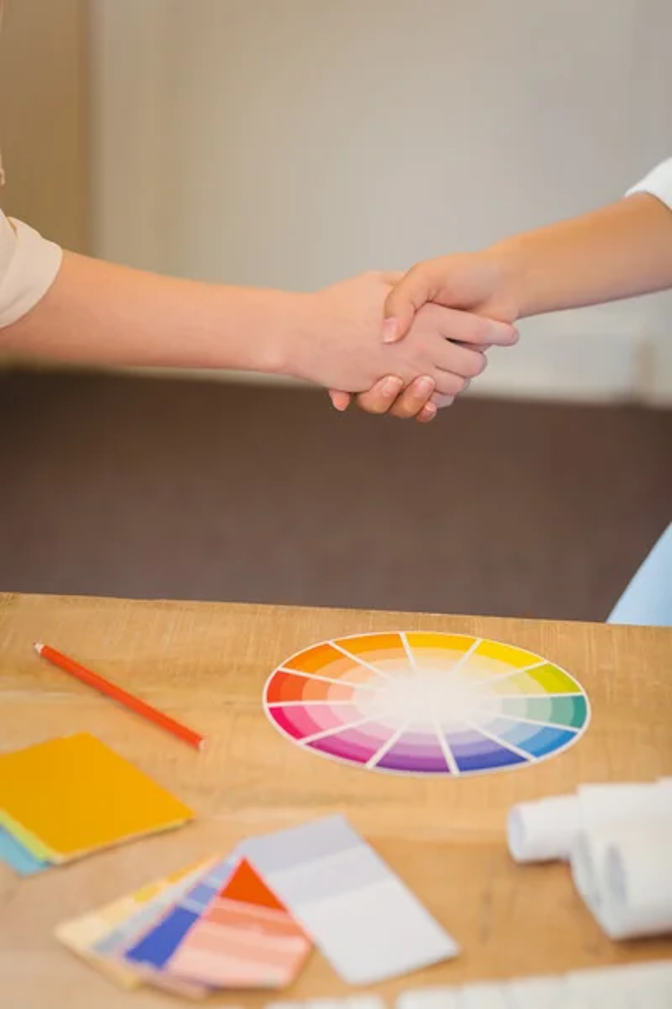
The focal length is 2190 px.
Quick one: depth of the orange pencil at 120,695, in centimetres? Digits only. 176.9
